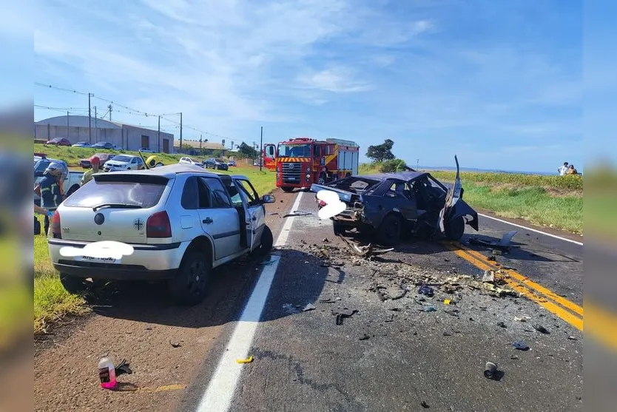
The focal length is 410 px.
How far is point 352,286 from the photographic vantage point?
19.2ft

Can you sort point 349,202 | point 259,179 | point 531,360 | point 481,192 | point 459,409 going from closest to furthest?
1. point 459,409
2. point 531,360
3. point 349,202
4. point 481,192
5. point 259,179

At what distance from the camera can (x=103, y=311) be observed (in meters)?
4.59

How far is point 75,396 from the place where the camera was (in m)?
2.97

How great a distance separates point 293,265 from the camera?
22.8ft

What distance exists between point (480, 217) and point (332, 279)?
11.1 m

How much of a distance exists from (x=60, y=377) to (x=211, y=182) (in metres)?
3.23

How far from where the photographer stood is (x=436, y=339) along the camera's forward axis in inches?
162

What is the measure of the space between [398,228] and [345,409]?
6.25 m

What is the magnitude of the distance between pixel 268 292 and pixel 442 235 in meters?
5.50

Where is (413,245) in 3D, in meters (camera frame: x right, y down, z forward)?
(2.30, 0.88, 8.97)

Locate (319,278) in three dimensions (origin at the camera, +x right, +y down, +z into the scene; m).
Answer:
(0.17, 1.10, 6.22)

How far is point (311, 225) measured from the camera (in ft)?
37.7

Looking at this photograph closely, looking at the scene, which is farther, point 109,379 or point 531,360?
point 531,360

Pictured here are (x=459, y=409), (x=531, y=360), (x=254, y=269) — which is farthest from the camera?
(x=254, y=269)

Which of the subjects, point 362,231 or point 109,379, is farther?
point 362,231

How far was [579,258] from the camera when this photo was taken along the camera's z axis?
833 centimetres

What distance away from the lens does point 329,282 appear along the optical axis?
6055 millimetres

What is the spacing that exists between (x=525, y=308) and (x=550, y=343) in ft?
3.40

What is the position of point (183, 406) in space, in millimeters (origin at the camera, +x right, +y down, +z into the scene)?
(-879, 1405, 2861)

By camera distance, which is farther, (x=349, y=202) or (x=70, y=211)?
(x=349, y=202)

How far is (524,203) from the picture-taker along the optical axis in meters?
20.1

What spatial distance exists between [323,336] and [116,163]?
27.4 m
